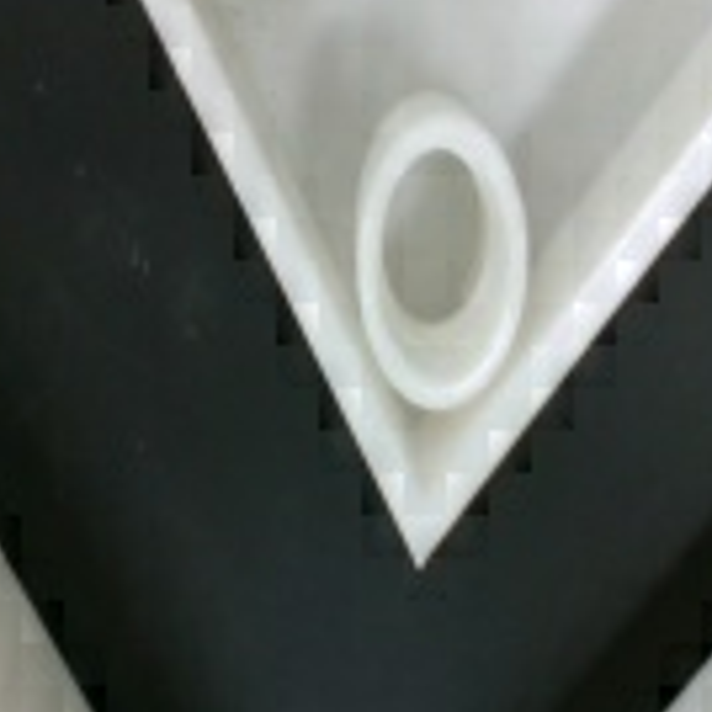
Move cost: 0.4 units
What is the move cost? The move cost is 0.4 units.
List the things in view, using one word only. Parts
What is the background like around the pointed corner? A dark, nearly black surface
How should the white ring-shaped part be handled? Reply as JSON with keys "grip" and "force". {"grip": "pinch the rim or outer wall", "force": "gentle"}
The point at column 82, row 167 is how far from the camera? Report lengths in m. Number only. 0.182
